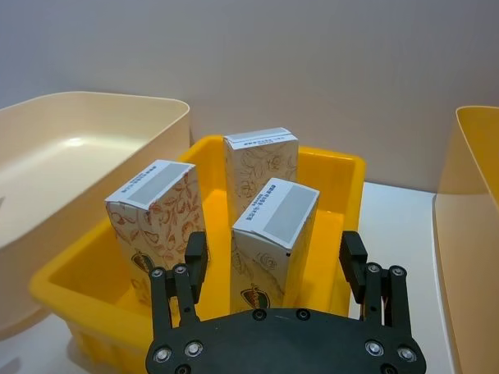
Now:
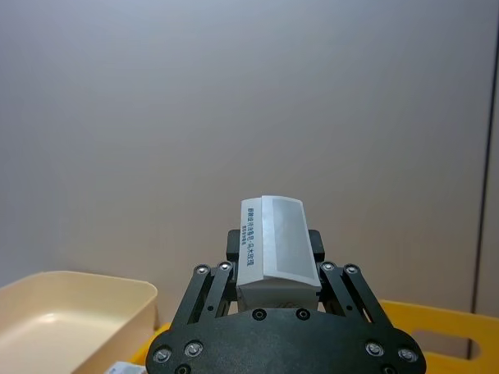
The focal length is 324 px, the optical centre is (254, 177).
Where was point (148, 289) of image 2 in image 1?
[178, 107]
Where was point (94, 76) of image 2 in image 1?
out of view
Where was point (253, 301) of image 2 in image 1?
moved
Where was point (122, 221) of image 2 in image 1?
[134, 20]
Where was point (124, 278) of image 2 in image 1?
[147, 96]
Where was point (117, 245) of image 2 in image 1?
[133, 55]
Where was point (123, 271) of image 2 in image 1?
[145, 88]
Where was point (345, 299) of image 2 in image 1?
on the gripper
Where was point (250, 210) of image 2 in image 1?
moved
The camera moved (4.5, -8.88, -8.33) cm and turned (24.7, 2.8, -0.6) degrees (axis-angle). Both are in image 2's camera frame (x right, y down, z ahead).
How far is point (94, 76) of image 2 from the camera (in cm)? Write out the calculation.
Same point in image 1: out of view, so can't triangulate
Estimated depth ~ 53.1 cm
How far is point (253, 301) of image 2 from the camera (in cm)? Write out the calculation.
Same point in image 1: it moved, so can't triangulate
Estimated depth ~ 14.0 cm
